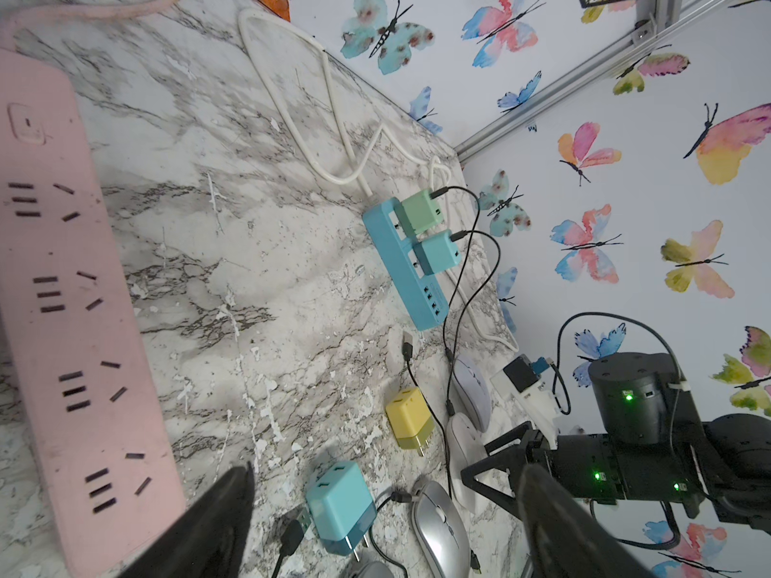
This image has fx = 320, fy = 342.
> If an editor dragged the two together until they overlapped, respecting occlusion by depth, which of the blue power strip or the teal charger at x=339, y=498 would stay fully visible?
The teal charger
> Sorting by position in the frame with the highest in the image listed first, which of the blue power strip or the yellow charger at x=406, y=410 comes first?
The blue power strip
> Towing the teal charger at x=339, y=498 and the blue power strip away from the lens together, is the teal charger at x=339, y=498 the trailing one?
Yes
